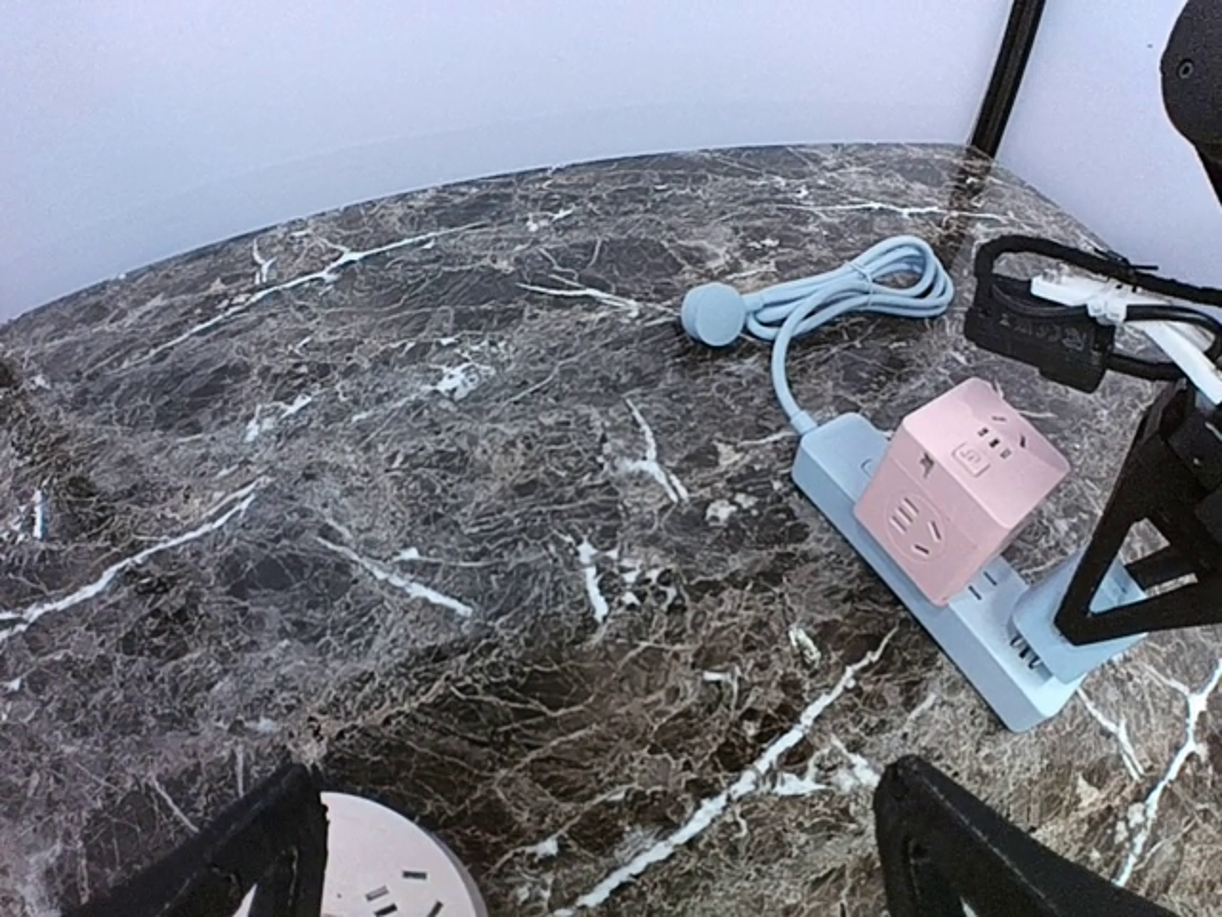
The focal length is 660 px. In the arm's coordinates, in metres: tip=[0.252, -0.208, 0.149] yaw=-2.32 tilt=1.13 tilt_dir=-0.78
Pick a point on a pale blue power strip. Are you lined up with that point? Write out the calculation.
Pale blue power strip: pixel (978, 629)
Going straight down, the gripper lands at: (582, 878)
Gap right in the image ≈ 0.162 m
Gap up in the image ≈ 0.081 m
Image right, in the arm's axes = (cos(yaw), sin(yaw)) = (cos(-2.32), sin(-2.32)) = (-0.681, -0.732)
Image up, in the arm's axes = (-sin(yaw), cos(yaw)) = (0.732, -0.681)
Move = gap right * image right + gap up * image up = 0.162 * (-0.681, -0.732) + 0.081 * (0.732, -0.681) = (-0.051, -0.174) m
New position = tip + move = (0.252, -0.208) + (-0.051, -0.174) = (0.201, -0.382) m
Distance to move = sqrt((-0.051)^2 + (-0.174)^2) = 0.181 m
Lined up (within 0.02 m)? 0.181 >= 0.02, so no
